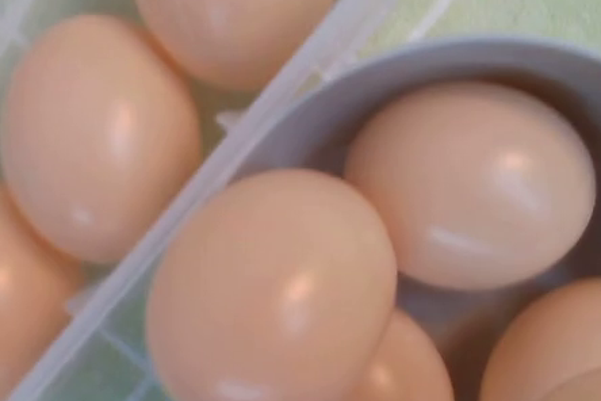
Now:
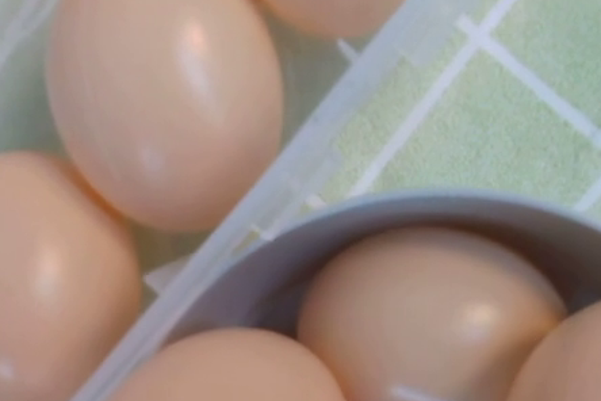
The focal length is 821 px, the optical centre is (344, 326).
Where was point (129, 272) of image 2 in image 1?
[191, 127]
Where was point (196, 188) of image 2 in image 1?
[256, 43]
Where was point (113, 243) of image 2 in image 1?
[175, 101]
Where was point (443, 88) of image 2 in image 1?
out of view
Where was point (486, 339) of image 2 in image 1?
[521, 184]
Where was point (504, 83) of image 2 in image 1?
out of view
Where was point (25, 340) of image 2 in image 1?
[100, 186]
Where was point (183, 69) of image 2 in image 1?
out of view
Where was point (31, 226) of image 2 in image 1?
[102, 82]
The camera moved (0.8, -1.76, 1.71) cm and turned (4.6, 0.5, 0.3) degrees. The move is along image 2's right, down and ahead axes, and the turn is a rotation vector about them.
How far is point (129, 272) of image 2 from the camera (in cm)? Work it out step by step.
In image 1: (191, 127)
Lens distortion: small
With the camera's turn undone = (191, 127) rotated by (-4.6, -0.5, -0.3) degrees = (185, 196)
Parallax in y = 196 − 272 = -76 px
Pixels from centre = 196 − 326 = -130 px
Depth = (focal length × move down − pixels from centre × move ahead) ÷ parallax = (821 × (-1.76) − (-130) × 1.71) ÷ (-76) = (-1444.96 − (-222.3)) ÷ (-76) = -1222.66 ÷ (-76) = 16.1 cm
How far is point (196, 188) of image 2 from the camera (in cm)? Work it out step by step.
In image 1: (256, 43)
Lens distortion: small
With the camera's turn undone = (256, 43) rotated by (-4.6, -0.5, -0.3) degrees = (250, 115)
Parallax in y = 115 − 188 = -73 px
Pixels from centre = 115 − 326 = -211 px
Depth = (focal length × move down − pixels from centre × move ahead) ÷ parallax = (821 × (-1.76) − (-211) × 1.71) ÷ (-73) = (-1444.96 − (-360.81)) ÷ (-73) = -1084.15 ÷ (-73) = 14.9 cm
